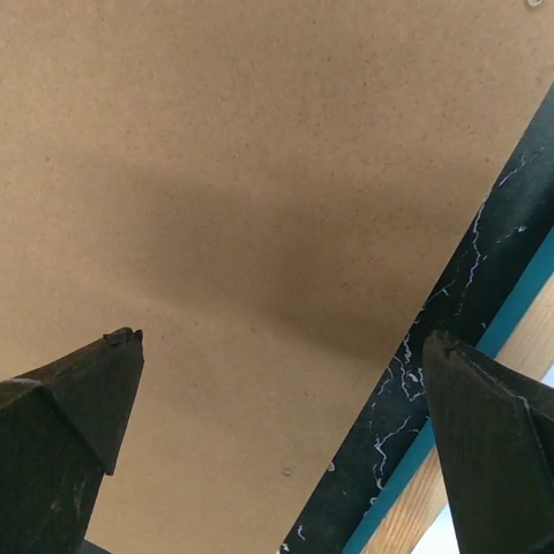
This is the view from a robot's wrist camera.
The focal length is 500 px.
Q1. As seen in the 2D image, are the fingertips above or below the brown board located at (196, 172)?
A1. below

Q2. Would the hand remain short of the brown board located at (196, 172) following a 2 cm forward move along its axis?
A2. yes

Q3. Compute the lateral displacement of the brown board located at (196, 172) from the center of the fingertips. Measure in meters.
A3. left: 0.026 m

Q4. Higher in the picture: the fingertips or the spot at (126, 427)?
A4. the fingertips

